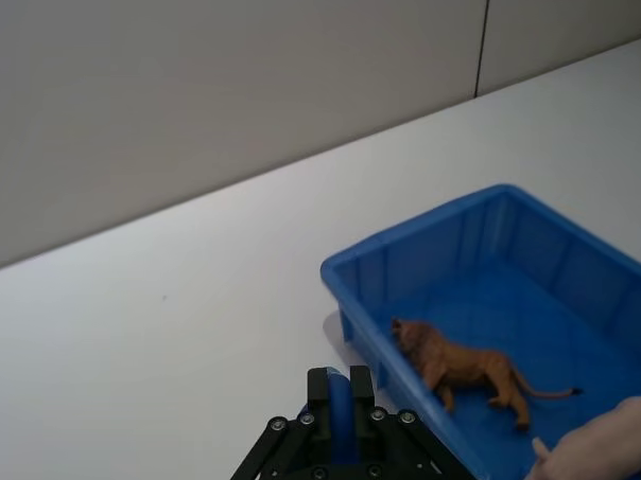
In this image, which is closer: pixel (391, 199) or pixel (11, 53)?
Pixel (11, 53)
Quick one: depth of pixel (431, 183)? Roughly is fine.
47 centimeters
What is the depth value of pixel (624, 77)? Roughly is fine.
63 centimeters
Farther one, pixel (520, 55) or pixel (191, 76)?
Pixel (520, 55)
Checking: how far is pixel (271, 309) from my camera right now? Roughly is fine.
36 centimeters
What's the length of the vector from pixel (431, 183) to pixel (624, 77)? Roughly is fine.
41 centimeters
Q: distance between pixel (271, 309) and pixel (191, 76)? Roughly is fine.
25 centimeters
